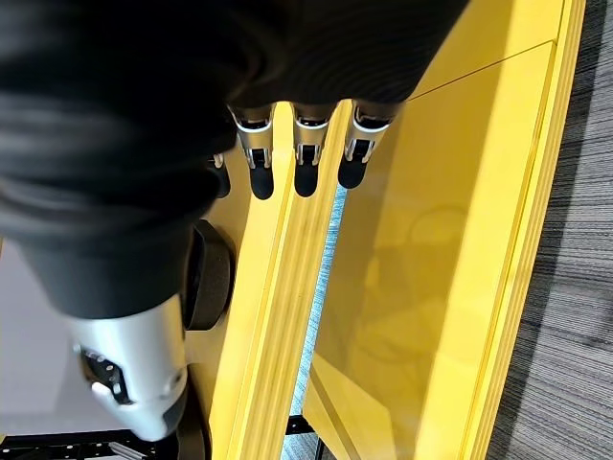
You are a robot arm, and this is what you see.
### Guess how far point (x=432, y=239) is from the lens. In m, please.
0.548 metres

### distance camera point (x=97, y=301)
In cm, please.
7.0 centimetres

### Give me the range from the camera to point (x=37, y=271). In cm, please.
6.7 centimetres

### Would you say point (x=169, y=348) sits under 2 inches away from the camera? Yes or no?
no

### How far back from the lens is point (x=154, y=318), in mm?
76 millimetres

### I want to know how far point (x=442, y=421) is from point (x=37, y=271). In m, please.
0.589 metres

